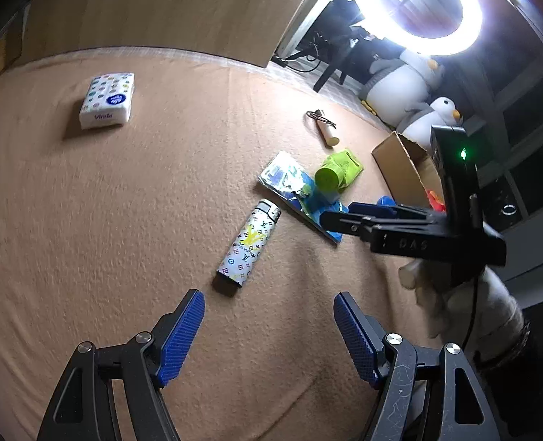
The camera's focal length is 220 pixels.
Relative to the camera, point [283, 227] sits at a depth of 0.212 meters.
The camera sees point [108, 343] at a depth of 0.105 meters.
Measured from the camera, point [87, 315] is 0.105 meters away.
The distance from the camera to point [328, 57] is 0.462 meters.
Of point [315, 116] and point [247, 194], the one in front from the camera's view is point [247, 194].
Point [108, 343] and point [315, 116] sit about 0.373 meters from each other.
